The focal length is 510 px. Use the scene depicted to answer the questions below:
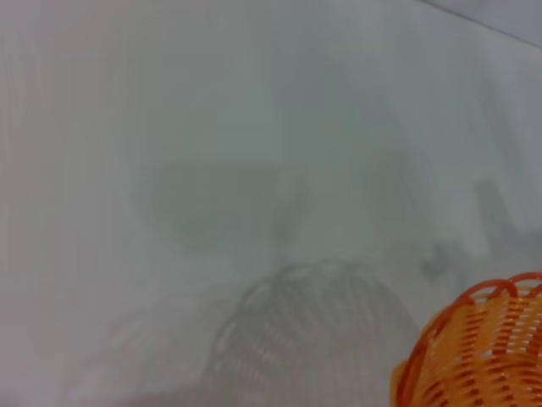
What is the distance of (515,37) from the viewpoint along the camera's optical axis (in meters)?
0.72

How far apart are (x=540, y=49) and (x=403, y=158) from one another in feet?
1.63

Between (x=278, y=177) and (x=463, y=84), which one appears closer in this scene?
(x=278, y=177)

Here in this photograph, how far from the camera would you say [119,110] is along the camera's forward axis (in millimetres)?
266

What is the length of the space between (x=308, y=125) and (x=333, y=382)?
0.17 metres

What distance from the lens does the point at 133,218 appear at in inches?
9.86

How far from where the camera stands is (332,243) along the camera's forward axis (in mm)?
337

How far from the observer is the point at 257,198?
30.7cm

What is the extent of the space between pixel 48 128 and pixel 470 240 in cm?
35.7

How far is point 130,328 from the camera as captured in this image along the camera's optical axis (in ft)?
0.76

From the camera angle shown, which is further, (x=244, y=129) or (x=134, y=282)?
(x=244, y=129)

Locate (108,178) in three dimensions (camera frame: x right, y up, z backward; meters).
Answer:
(-0.075, 0.013, -0.249)

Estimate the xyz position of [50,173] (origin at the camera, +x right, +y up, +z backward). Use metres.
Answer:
(-0.096, 0.014, -0.232)

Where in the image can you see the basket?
(478, 355)

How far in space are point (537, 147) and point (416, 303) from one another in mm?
368

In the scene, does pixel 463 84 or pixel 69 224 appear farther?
pixel 463 84

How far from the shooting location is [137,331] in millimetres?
233

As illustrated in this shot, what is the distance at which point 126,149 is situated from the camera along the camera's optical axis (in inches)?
10.27
